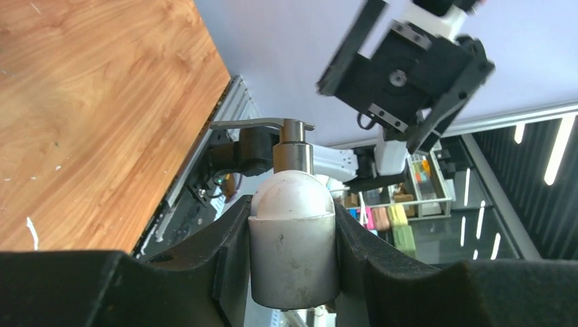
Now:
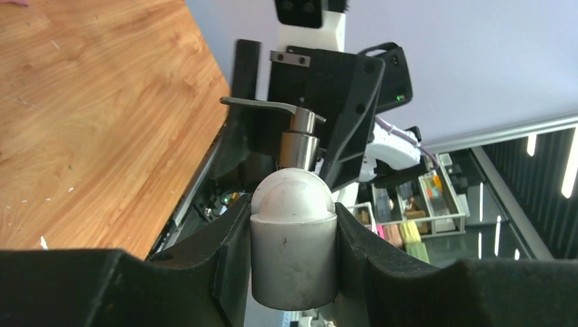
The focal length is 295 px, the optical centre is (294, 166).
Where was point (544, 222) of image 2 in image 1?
[525, 208]
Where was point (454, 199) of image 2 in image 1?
[441, 183]
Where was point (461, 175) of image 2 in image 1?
[450, 160]
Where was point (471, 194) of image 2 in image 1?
[458, 179]
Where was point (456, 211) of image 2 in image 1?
[443, 195]
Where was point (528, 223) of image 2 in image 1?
[511, 208]
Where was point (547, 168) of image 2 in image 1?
[532, 156]
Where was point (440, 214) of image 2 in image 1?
[427, 198]
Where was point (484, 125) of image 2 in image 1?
[481, 111]
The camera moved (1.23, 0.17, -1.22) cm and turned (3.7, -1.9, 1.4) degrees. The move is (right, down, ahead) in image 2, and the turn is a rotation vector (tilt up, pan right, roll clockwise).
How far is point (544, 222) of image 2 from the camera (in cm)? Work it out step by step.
Same point in image 1: (525, 208)
Lens distortion: small
Without the rotation = (525, 208) rotated by (-3.7, 1.9, -1.4) degrees = (545, 223)
Shift in x = 545 - 544 = 1 px, too small to triangulate
Estimated depth ≈ 356.2 cm
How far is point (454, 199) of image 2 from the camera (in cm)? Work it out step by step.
Same point in image 1: (441, 183)
Lens distortion: small
Without the rotation = (441, 183) rotated by (-3.7, 1.9, -1.4) degrees = (455, 199)
Shift in x = 455 - 454 = 1 px, too small to triangulate
Estimated depth ≈ 402.8 cm
